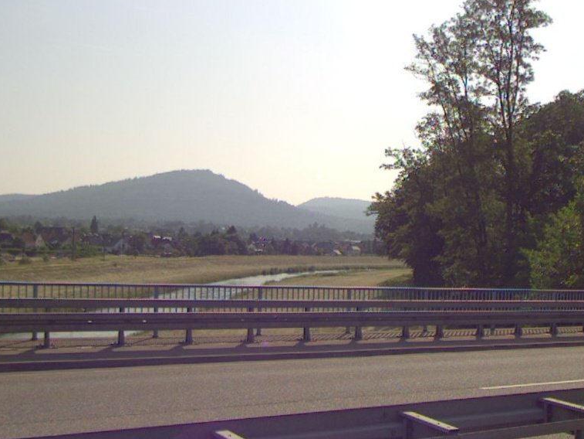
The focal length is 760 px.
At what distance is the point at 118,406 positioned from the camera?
8.88m

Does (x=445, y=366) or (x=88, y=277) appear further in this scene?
(x=88, y=277)

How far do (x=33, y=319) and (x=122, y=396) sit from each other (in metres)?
3.79

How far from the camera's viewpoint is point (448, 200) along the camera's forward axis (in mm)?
65467

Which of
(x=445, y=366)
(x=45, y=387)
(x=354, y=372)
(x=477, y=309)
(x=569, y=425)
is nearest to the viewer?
(x=569, y=425)

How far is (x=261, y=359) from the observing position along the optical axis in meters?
13.2

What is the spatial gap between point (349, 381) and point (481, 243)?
171ft

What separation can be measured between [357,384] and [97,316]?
500cm

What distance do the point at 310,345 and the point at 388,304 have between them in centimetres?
371

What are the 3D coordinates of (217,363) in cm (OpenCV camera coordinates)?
(-126, 233, 1265)

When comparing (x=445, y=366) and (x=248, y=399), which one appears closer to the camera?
(x=248, y=399)

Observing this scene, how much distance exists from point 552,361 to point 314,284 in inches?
207

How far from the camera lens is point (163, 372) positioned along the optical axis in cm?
1165

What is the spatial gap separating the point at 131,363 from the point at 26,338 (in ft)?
6.91

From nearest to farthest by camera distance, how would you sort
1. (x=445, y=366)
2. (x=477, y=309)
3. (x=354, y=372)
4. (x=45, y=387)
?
1. (x=45, y=387)
2. (x=354, y=372)
3. (x=445, y=366)
4. (x=477, y=309)

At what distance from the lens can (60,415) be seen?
830cm

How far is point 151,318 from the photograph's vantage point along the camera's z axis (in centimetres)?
1368

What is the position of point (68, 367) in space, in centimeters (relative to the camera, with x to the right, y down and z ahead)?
(-347, 220, 1161)

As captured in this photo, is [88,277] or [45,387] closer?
[45,387]

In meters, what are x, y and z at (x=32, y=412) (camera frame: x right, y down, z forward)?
(-2.88, 2.06, 8.29)

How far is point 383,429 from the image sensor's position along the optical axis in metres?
4.67

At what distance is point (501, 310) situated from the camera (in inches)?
728

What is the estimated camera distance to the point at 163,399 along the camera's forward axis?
9437 millimetres
